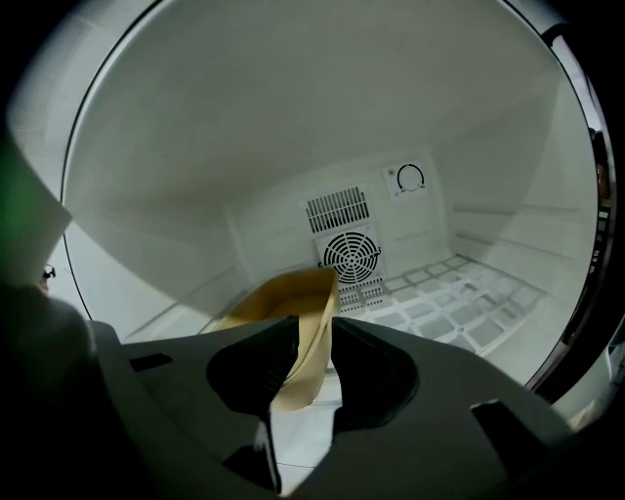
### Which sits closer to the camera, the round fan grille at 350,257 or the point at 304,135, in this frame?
The point at 304,135, by the look of it.

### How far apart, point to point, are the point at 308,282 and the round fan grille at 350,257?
It's about 7.4 cm.

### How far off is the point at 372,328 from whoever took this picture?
Approximately 7.6 cm.

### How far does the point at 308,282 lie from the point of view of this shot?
Its depth is about 22.0 cm.

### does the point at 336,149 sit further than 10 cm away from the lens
Yes.

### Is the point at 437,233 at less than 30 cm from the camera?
Yes.

